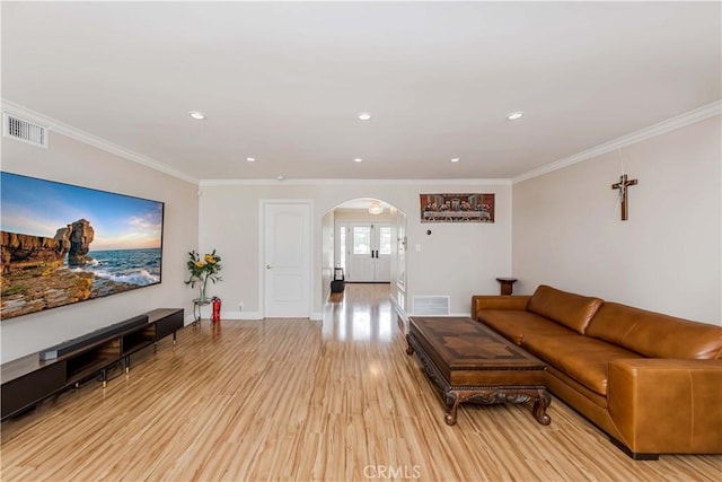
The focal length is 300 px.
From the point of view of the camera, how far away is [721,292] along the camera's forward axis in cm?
245

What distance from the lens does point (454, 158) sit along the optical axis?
13.3ft

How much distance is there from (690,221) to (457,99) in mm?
2364

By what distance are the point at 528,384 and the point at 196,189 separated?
5.58 meters

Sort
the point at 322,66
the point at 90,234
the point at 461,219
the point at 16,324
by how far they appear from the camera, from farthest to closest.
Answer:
the point at 461,219 > the point at 90,234 > the point at 16,324 > the point at 322,66

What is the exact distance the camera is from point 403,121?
2785 mm

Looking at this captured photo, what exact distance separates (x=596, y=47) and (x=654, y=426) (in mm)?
2387

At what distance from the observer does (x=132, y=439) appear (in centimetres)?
219

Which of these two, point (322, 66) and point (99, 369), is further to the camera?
point (99, 369)

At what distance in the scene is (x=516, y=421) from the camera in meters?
2.44

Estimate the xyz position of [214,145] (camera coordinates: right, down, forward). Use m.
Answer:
(-1.67, -1.10, 3.46)

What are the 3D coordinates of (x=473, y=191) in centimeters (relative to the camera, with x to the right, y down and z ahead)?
(206, -91, 555)

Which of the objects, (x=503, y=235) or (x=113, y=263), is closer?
(x=113, y=263)

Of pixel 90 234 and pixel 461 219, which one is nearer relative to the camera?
pixel 90 234

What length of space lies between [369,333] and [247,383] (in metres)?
2.10

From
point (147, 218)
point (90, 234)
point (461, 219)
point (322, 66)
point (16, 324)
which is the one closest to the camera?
point (322, 66)

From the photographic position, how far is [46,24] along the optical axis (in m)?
1.54

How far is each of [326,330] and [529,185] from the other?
13.5ft

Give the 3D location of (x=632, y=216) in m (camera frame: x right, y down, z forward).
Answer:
(2.88, -0.26, 3.21)

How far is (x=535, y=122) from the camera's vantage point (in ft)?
9.25

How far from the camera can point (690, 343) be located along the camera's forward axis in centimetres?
224

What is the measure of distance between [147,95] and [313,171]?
259 centimetres

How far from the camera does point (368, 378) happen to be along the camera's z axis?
3.16m
